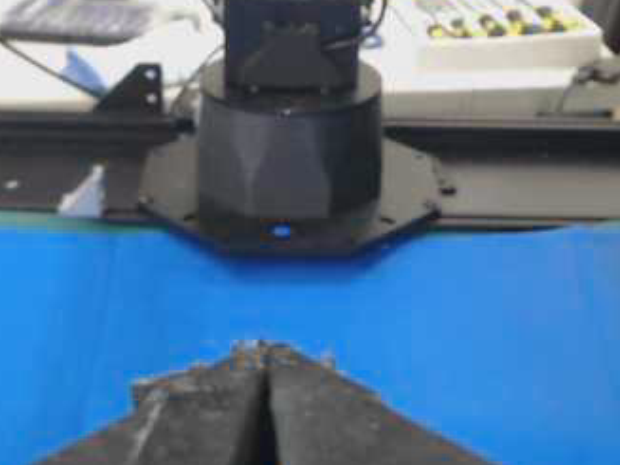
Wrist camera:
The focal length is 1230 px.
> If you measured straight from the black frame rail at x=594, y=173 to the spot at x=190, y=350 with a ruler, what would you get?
They're about 38.3cm apart.
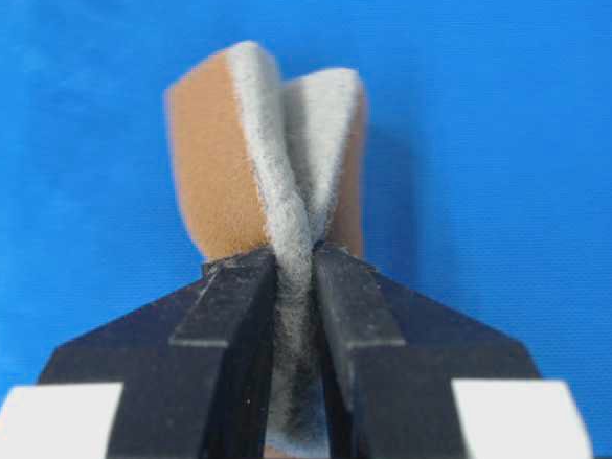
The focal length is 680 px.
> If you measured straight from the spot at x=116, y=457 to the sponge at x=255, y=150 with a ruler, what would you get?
They're about 10.0cm apart.
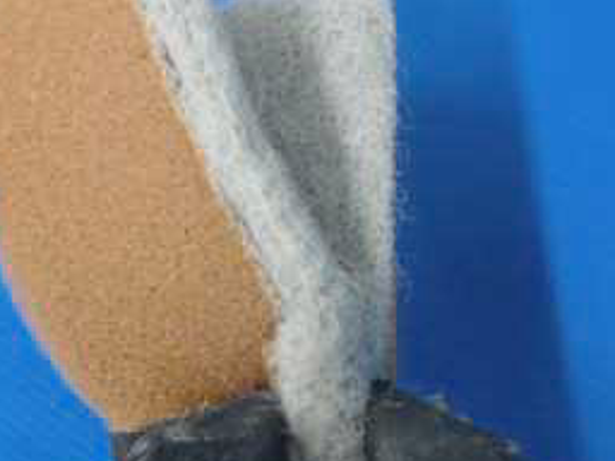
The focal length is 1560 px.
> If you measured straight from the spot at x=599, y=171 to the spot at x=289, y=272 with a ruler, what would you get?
They're about 6.8cm apart.
